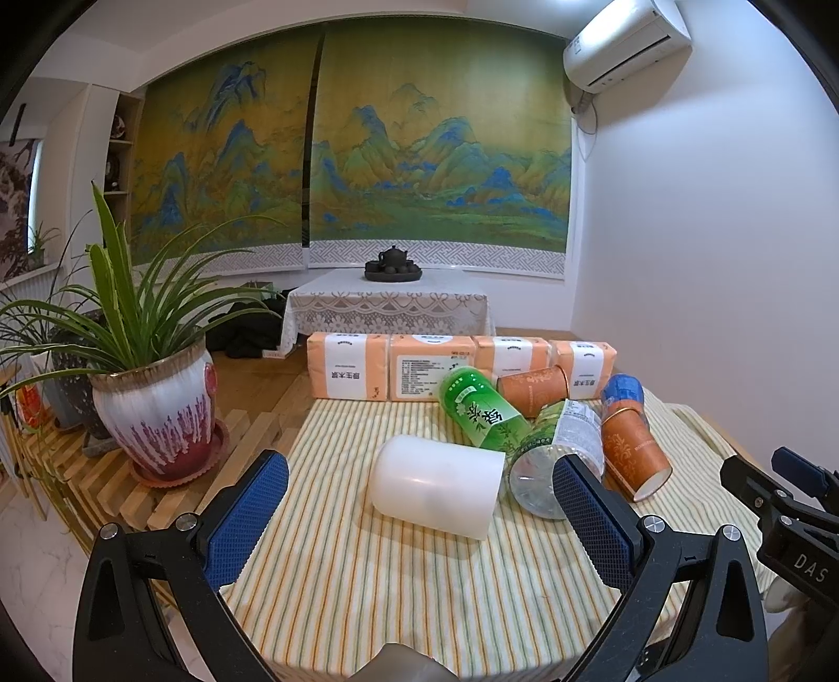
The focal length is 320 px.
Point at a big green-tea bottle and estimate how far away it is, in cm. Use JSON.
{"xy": [493, 425], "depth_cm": 30.7}
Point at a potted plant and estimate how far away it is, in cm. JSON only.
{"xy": [150, 368], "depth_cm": 21.2}
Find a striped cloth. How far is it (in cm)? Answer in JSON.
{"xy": [339, 578], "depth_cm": 19.4}
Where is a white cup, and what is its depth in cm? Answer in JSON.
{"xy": [441, 486], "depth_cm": 21.6}
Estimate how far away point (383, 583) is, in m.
0.19
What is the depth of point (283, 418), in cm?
43.4
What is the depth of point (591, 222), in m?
1.52
